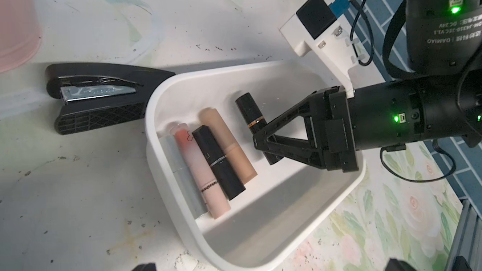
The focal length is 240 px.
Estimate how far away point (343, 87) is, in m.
0.224
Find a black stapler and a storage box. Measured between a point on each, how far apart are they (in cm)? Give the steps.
Black stapler: at (99, 98), depth ~ 19.9 cm
Storage box: at (171, 83), depth ~ 19.4 cm
Offset across the image ~ 6.1 cm
Depth offset = 19.9 - 19.4 = 0.5 cm
Distance = sqrt(offset across the image**2 + depth offset**2) = sqrt(6.1**2 + 0.5**2) = 6.1 cm
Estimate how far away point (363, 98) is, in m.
0.214
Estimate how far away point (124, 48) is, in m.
0.259
